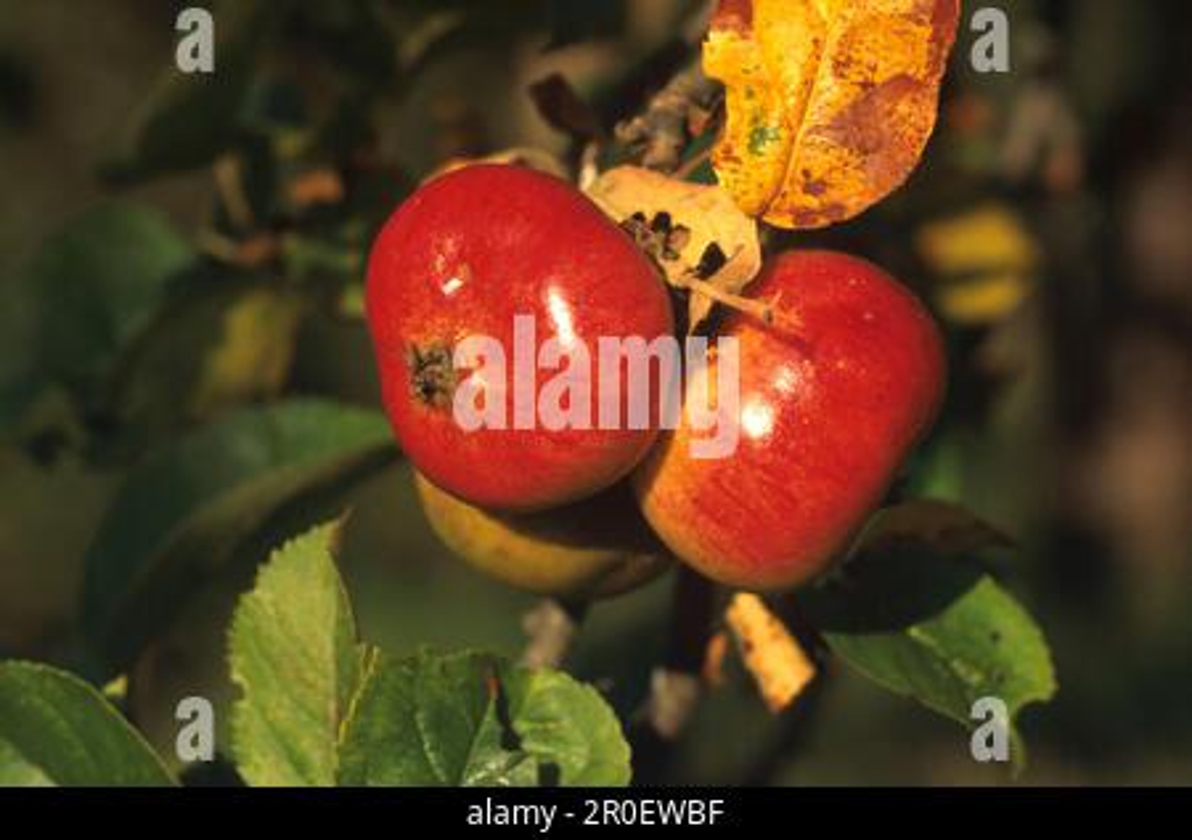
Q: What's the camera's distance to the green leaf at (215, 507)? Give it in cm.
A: 67.6 cm.
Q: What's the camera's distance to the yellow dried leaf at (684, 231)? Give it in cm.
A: 55.9 cm.
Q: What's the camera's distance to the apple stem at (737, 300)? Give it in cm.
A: 53.9 cm.
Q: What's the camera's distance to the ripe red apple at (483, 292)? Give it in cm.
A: 53.4 cm.
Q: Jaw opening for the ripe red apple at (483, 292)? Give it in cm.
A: Around 6.5 cm, I'd say.
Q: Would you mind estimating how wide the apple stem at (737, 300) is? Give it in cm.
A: Approximately 0.3 cm.
